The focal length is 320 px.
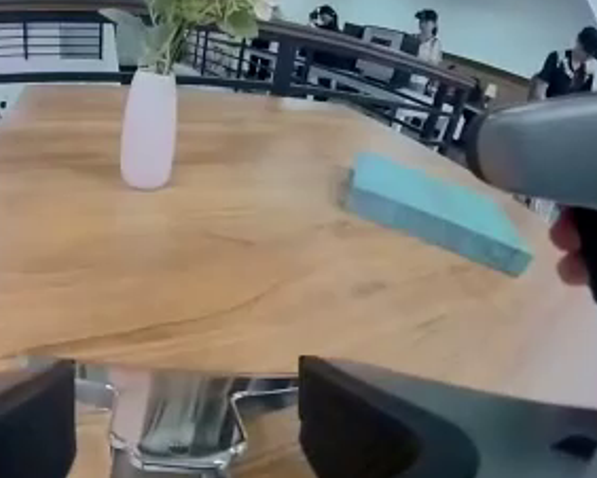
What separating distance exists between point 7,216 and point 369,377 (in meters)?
0.300

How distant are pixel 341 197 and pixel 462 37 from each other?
528.0 centimetres

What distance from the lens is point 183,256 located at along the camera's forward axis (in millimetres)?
249

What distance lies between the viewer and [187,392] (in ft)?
0.514

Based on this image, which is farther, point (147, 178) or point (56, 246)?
point (147, 178)

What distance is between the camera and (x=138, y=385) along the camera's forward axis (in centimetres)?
14.9

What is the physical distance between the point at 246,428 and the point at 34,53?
577.8 centimetres

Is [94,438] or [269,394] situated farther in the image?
[269,394]

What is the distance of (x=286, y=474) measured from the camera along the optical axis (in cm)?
15.3

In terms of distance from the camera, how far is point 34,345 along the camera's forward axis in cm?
14.1

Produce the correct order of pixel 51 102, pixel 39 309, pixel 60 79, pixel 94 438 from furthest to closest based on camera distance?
1. pixel 60 79
2. pixel 51 102
3. pixel 39 309
4. pixel 94 438

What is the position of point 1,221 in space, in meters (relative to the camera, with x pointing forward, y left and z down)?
(0.196, 0.252, -0.010)

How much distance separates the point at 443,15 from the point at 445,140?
3766 millimetres

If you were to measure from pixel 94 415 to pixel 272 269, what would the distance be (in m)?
0.176

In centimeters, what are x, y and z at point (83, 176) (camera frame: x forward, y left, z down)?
(29.2, 23.3, -6.7)

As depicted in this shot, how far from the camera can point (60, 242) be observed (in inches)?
8.21

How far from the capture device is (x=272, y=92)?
108.8 cm

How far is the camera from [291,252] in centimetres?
30.3

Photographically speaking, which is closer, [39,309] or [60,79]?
[39,309]

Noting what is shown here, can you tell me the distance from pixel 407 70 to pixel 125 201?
1.501 metres

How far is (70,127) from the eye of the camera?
1.254 feet

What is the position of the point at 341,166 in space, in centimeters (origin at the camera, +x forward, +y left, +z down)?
(54.4, -7.5, -12.0)

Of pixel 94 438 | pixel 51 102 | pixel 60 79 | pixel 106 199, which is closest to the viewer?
pixel 94 438
